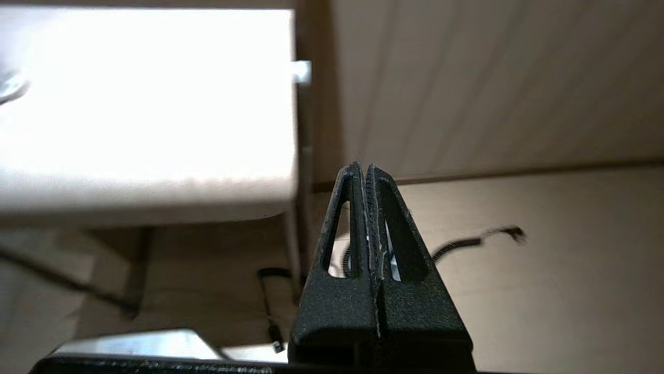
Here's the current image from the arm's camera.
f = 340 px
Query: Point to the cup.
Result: Not in frame
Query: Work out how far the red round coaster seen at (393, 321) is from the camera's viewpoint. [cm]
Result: Not in frame
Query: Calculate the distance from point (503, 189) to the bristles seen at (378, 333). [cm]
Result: Not in view
Query: Which is further off, point (74, 32) or the table seen at (156, 197)?
Result: point (74, 32)
